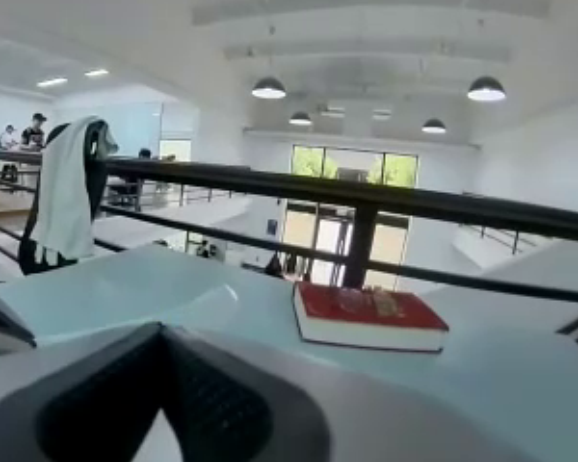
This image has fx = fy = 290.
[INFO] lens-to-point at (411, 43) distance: 4.6 m.
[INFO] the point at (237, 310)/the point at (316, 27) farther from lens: The point at (316, 27).
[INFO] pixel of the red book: (368, 314)
